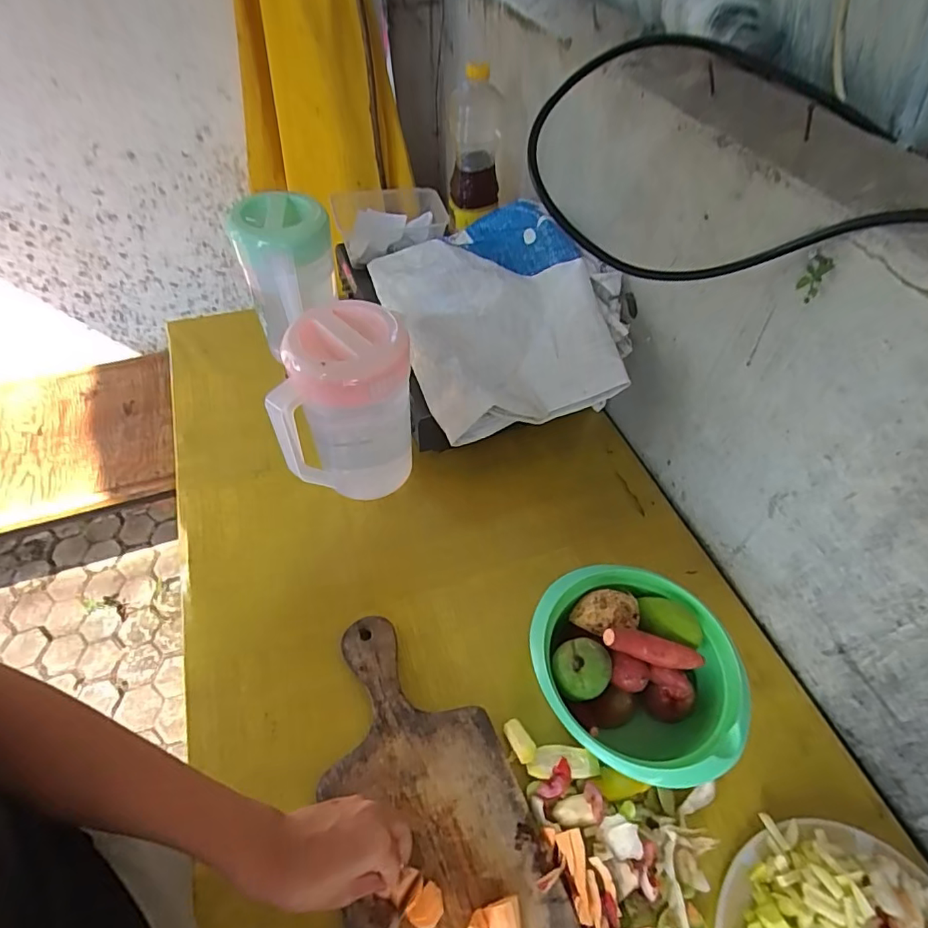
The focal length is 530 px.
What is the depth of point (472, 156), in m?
0.70
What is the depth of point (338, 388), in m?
0.56
